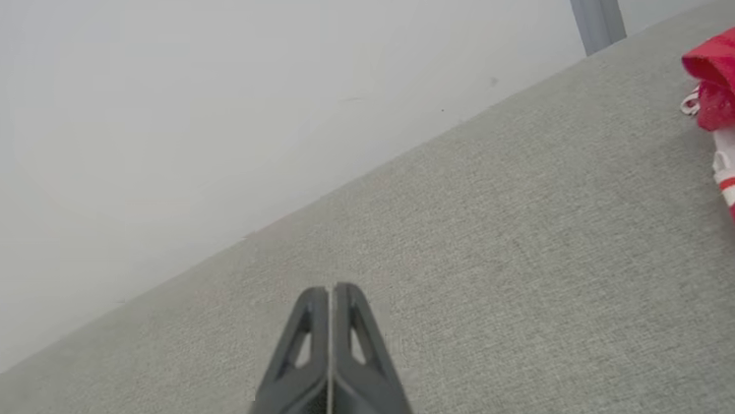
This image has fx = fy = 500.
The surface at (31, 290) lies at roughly sixty-five centimetres from the camera.
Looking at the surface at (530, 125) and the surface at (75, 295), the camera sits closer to the surface at (530, 125).
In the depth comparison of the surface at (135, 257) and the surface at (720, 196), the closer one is the surface at (720, 196).
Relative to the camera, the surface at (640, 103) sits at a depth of thirty-three centimetres.
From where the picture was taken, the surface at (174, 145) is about fifty-eight centimetres away.
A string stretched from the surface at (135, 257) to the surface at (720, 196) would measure sixty-two centimetres.
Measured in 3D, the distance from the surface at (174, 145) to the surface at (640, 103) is forty-seven centimetres.
